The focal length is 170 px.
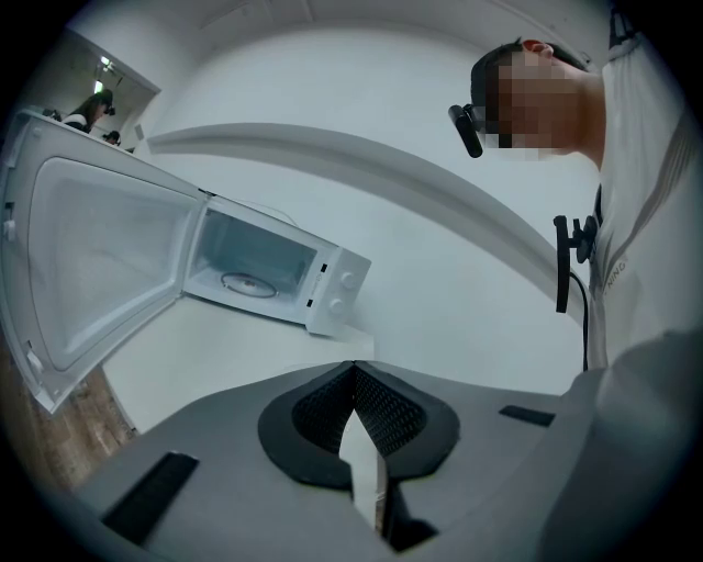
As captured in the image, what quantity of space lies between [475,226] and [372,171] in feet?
1.825

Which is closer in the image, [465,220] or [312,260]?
[312,260]

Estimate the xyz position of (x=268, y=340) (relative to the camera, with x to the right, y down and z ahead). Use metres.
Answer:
(-0.192, 0.139, 0.344)

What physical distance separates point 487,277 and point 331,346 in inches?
30.69

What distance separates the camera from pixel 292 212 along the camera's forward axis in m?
0.762

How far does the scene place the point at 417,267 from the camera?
71.6cm

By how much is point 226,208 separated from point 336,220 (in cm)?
50.3

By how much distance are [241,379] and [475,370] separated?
1.029 m

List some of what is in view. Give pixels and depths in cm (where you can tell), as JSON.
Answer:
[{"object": "roller ring", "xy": [246, 283]}, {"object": "white microwave", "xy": [279, 268], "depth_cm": 58.3}]

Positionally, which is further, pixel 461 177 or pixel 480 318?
pixel 480 318

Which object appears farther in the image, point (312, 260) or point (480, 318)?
point (480, 318)

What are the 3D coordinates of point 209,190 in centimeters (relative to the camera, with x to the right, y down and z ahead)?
(-95.4, -60.1, 81.8)

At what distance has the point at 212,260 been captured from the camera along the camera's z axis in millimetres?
457

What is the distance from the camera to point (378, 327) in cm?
75.4

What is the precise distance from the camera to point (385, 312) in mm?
746

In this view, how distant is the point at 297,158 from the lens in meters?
0.742

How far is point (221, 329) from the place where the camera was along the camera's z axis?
0.293m

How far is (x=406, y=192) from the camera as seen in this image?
69.6cm
